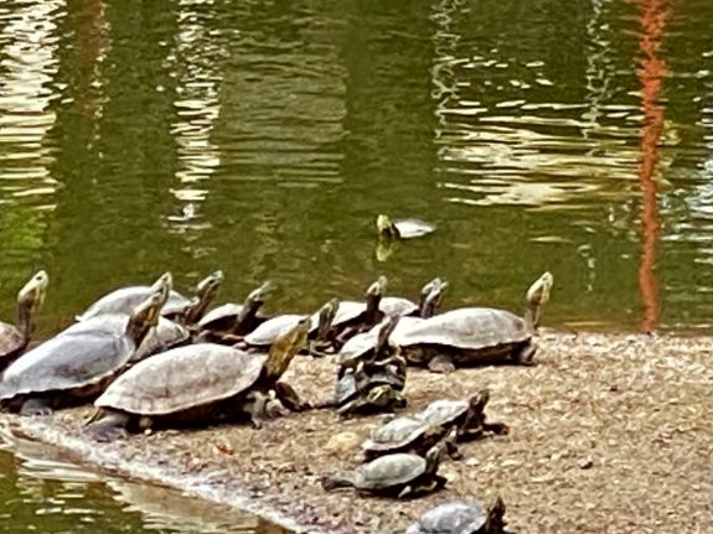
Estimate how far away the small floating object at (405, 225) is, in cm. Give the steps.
Edges: (375, 221), (434, 230)
Actual size: about 30.8 cm
Size in the image = sqrt((434 - 375)^2 + (230 - 221)^2) = 60 px
Focal length: about 2510 px
Distance = focal length * actual size / size in the image = 2510 * 30.8 / 60 = 1288.5 cm
